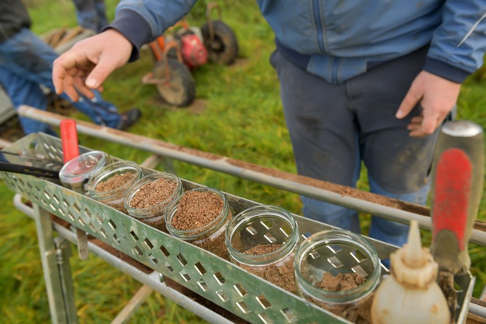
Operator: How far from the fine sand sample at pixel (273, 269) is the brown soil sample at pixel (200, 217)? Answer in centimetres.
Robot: 13.9 centimetres
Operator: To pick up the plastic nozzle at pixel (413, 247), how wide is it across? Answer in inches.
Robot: 0.7 inches
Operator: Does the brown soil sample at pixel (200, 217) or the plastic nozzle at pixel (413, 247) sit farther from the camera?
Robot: The brown soil sample
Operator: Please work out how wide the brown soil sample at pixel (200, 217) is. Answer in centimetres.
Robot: 7.8 centimetres
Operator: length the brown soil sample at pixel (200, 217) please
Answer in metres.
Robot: 0.115 metres
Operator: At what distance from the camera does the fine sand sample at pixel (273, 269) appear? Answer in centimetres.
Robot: 67.3 centimetres
